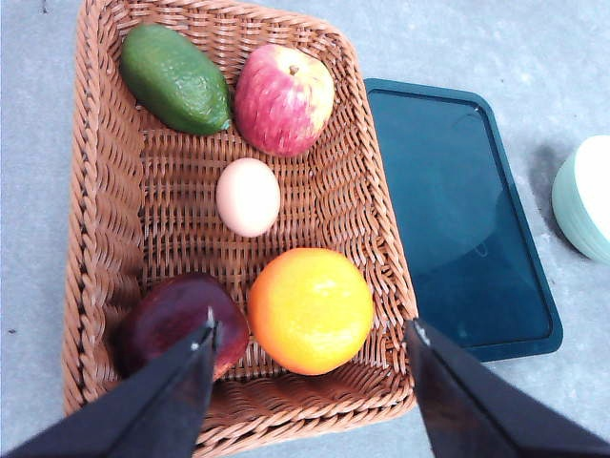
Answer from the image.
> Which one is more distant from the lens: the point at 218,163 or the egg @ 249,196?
the point at 218,163
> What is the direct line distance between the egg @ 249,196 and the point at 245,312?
Around 0.079 m.
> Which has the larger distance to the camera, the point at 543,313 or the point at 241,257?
The point at 543,313 is deeper.
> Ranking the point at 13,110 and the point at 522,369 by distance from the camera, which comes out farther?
My answer is the point at 522,369.
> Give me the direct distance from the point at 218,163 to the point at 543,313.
Best guess: 0.314 m.
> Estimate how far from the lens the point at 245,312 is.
About 0.294 m.
